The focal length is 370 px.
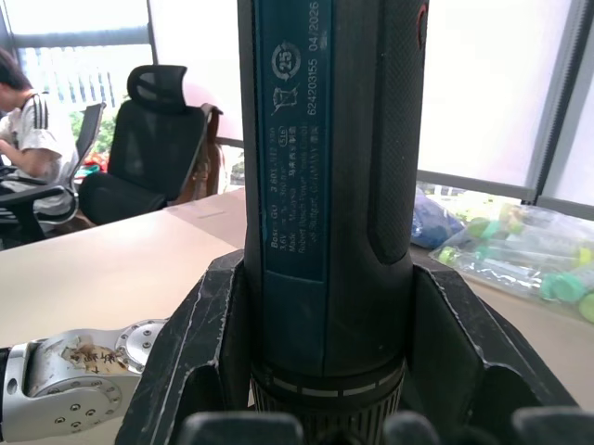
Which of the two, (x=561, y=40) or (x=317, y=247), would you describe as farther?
(x=561, y=40)

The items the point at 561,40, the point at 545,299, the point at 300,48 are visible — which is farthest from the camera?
the point at 561,40

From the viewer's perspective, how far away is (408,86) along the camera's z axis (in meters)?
0.064

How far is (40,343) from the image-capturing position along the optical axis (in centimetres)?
24.4

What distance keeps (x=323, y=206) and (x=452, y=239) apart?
0.552 metres

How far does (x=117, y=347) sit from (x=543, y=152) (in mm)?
873

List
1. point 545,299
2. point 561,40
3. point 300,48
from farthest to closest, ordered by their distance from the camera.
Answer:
point 561,40
point 545,299
point 300,48

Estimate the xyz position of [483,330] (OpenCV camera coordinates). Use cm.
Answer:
(3.2, 1.9, 6.1)

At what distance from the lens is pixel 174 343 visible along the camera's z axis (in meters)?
0.061

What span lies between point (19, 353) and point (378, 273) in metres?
0.264

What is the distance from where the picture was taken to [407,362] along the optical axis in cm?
8.6

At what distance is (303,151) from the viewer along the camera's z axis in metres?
0.064

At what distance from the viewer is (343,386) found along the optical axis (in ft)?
0.250

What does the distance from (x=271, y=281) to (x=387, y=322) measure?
0.084 ft

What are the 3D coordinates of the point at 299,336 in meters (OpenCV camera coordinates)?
(0.001, 0.024, 0.073)

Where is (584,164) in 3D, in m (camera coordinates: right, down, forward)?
(0.601, -0.113, 0.745)

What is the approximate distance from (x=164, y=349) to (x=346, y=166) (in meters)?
0.044

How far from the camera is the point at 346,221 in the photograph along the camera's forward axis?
0.065 meters

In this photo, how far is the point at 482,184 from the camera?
0.844 meters

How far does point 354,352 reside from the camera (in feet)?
0.243

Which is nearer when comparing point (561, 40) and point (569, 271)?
point (569, 271)

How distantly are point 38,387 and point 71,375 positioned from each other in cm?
1.8

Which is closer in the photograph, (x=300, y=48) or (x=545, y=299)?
(x=300, y=48)
